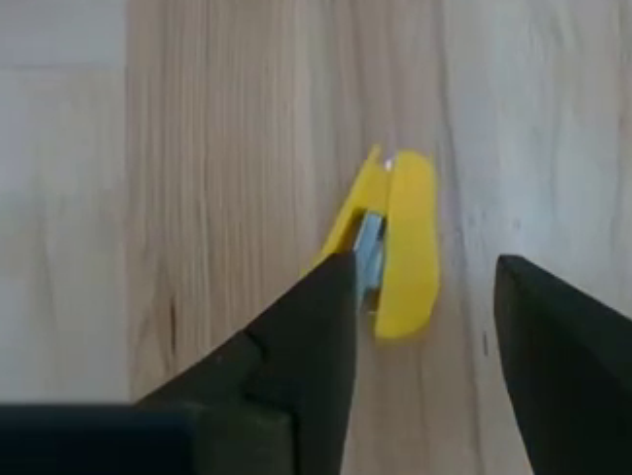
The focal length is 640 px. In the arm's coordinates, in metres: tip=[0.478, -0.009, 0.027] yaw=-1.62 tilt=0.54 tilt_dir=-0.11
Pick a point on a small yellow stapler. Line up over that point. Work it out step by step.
Small yellow stapler: at (397, 246)
Spot straight below the gripper: (414, 278)
Error right in the picture ≈ -0.004 m
Error up in the picture ≈ 0.007 m
Picture right, in the arm's axes = (cos(yaw), sin(yaw)) = (cos(-1.62), sin(-1.62)) = (-0.049, -0.999)
Picture up, in the arm's axes = (-sin(yaw), cos(yaw)) = (0.999, -0.049)
Move = error right × picture right + error up × picture up = -0.004 × (-0.049, -0.999) + 0.007 × (0.999, -0.049) = (0.007, 0.004) m
Goal = tip + move = (0.478, -0.009) + (0.007, 0.004) = (0.485, -0.005) m
Distance to move = √(0.007² + 0.004²) = 0.008 m
Already lined up (within 0.02 m)? 0.008 < 0.02, so yes
